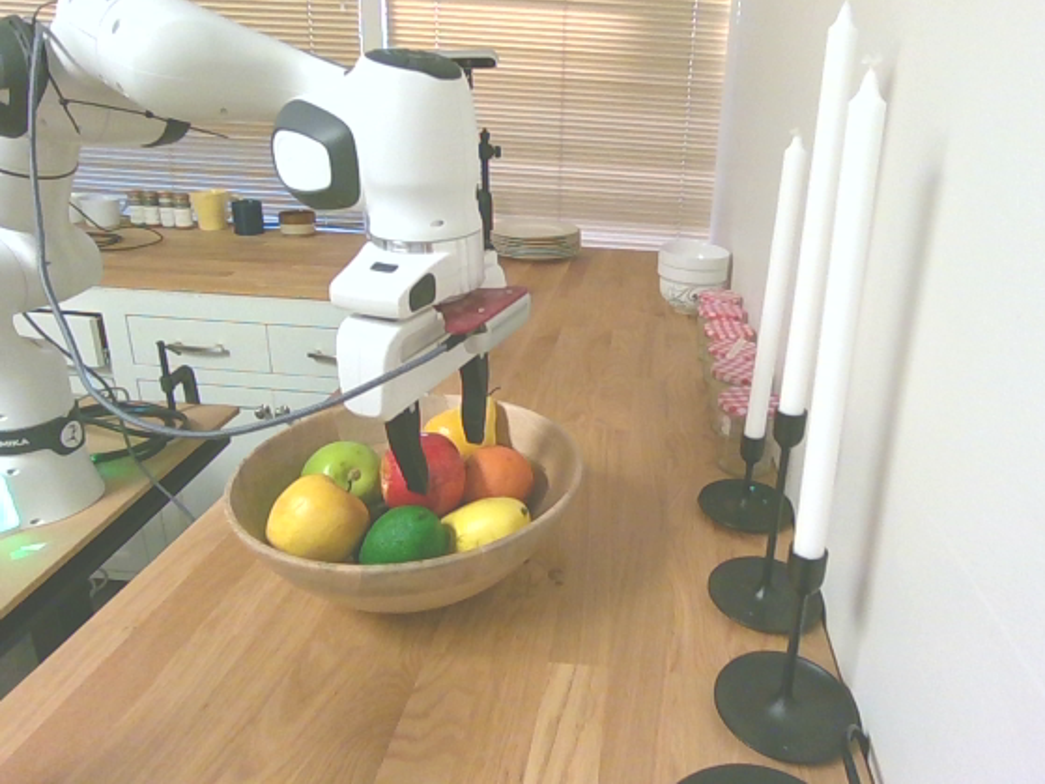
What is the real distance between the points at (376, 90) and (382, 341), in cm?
17.5
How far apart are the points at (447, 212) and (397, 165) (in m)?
0.05
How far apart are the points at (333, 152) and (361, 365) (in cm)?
15.8
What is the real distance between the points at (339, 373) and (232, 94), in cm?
32.5
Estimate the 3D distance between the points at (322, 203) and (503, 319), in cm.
19.1
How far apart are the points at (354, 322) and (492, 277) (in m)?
0.15
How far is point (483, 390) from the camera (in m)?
0.69
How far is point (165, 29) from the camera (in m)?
0.64
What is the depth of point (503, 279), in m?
0.67
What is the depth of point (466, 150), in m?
0.54
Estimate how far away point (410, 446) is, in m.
0.60
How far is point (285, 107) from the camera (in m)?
0.56
